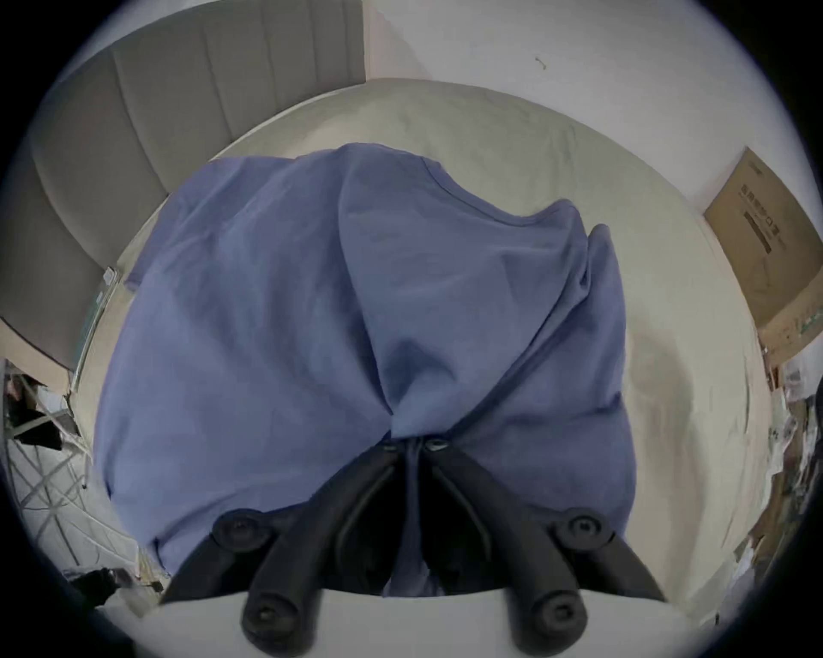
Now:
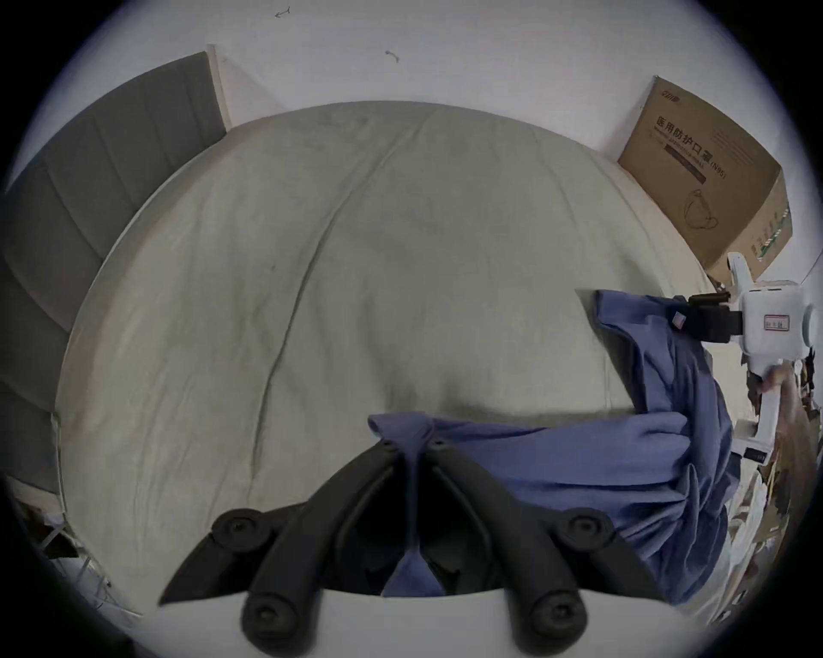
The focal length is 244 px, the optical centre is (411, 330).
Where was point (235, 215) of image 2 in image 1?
[461, 139]
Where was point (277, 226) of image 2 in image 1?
[517, 164]
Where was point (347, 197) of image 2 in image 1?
[563, 170]
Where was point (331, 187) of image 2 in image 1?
[545, 157]
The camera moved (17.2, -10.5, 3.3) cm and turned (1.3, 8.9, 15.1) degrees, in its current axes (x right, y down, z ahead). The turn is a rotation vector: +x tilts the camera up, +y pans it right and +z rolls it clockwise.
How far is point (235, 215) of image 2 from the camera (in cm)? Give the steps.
Same point in image 1: (461, 139)
Lens distortion: too large to triangulate
Estimated depth ≈ 22.2 cm
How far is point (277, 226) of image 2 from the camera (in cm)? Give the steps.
Same point in image 1: (517, 164)
Lens distortion: too large to triangulate
Estimated depth ≈ 21.2 cm
